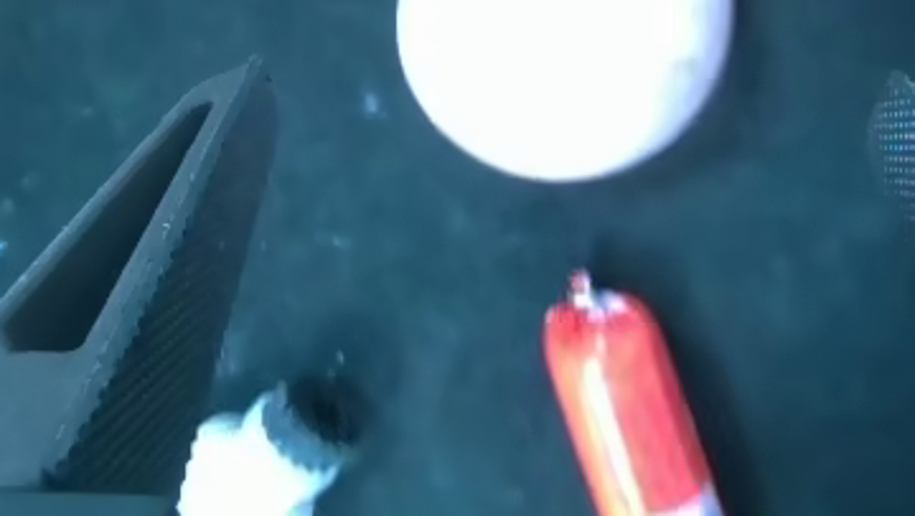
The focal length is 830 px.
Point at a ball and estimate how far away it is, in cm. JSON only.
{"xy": [568, 16], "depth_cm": 14.7}
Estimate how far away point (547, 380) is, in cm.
21.1
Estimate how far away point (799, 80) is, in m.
0.19
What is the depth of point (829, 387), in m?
0.20
